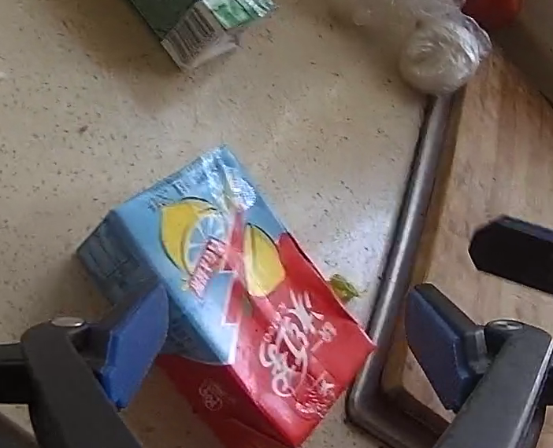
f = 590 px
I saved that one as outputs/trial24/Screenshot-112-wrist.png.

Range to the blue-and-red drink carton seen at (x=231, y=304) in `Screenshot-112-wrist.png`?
20.9 centimeters
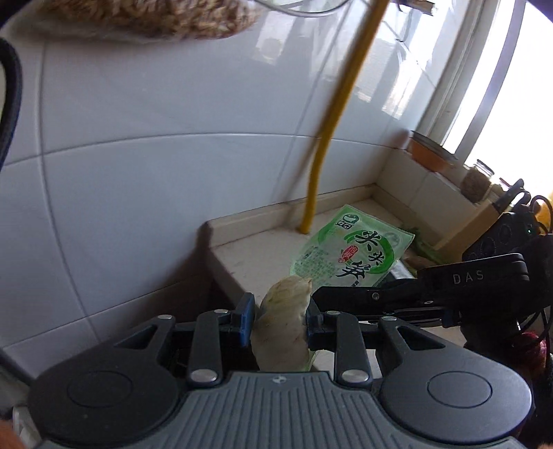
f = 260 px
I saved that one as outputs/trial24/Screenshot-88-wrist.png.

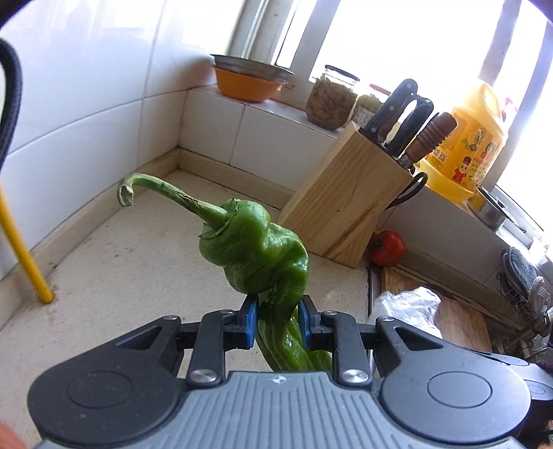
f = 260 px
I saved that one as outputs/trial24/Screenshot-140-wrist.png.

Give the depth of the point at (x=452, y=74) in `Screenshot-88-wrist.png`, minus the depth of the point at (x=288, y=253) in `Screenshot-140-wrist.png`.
43.6 centimeters
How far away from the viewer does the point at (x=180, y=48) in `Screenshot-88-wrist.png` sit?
17.4 centimeters
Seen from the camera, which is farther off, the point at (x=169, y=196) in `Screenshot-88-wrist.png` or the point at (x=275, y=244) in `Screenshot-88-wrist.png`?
the point at (x=275, y=244) in `Screenshot-88-wrist.png`
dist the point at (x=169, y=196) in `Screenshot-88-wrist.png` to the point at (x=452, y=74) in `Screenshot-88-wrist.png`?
87.8 centimeters
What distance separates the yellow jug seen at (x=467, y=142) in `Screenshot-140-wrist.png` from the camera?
32.7 centimeters
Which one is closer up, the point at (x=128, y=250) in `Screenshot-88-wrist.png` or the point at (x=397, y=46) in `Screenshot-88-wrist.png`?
the point at (x=128, y=250) in `Screenshot-88-wrist.png`
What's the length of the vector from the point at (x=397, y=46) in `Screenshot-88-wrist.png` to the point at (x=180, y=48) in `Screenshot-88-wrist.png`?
43.2 centimeters
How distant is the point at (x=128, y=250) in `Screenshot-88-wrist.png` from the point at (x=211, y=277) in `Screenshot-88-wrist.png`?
18.4 centimeters
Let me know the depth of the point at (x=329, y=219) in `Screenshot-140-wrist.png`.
39.0 centimeters
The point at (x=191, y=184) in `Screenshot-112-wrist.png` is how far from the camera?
21.9 centimeters
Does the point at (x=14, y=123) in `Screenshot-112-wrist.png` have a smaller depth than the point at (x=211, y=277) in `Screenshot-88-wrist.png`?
yes
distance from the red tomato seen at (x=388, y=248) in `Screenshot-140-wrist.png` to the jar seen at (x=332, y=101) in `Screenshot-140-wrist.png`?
27.6 centimeters
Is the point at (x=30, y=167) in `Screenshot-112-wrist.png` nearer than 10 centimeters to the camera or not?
no
